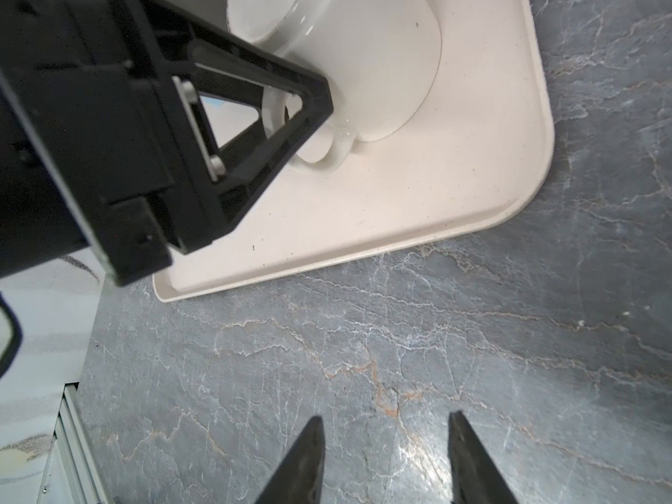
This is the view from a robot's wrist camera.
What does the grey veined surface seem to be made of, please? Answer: It seems to be made of marble or a marble-like stone.
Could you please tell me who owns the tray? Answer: I'm sorry, but I can't tell from the photo who owns the tray.
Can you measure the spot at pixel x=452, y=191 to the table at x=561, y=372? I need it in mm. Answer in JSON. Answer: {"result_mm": 91}
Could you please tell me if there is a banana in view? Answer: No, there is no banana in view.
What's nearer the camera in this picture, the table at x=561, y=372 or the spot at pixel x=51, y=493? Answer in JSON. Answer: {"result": "table at x=561, y=372"}
